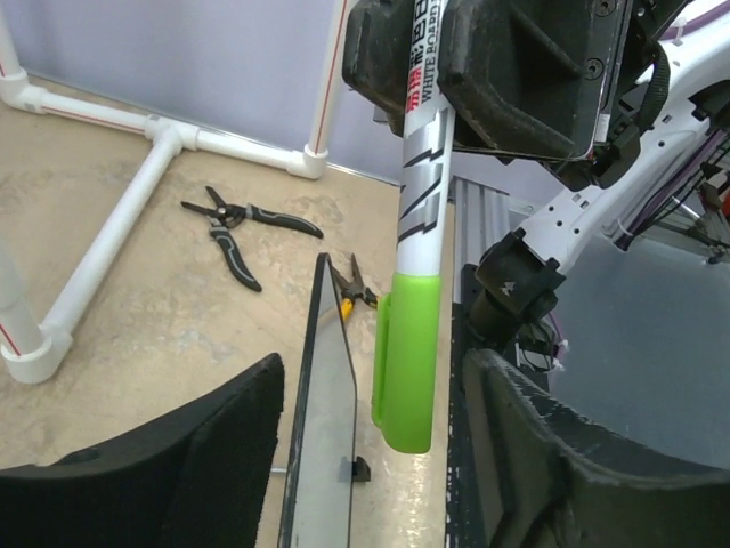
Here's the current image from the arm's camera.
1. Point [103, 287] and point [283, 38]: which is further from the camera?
point [283, 38]
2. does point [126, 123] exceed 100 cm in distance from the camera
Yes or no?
No.
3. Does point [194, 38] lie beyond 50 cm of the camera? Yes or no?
Yes.
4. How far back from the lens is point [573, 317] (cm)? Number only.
65.3
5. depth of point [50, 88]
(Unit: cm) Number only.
72.1
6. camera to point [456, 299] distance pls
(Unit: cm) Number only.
63.2
